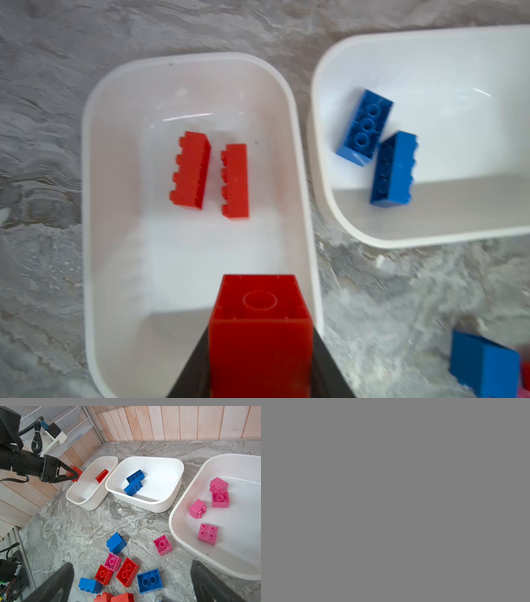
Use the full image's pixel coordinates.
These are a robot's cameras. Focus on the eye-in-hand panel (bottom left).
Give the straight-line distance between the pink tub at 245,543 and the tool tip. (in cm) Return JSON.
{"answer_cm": 26.9}
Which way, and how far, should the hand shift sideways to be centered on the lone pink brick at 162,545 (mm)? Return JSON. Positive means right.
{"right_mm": 81}
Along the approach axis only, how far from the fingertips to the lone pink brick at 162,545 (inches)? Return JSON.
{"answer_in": 5.8}
